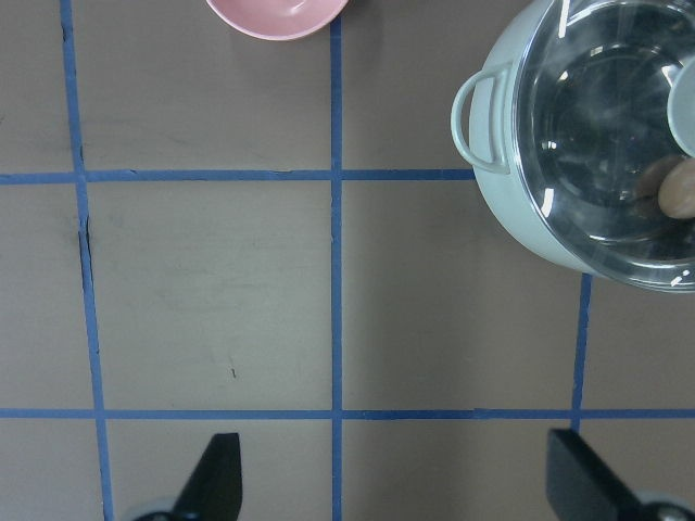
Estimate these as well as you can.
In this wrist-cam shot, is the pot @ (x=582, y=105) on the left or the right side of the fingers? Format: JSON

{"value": "right"}

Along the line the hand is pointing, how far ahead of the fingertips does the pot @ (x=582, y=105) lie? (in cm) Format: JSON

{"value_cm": 27.0}

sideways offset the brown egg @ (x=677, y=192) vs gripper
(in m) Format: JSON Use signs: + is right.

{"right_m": 0.246}

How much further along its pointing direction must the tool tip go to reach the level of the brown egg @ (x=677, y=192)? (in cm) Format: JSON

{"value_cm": 24.6}

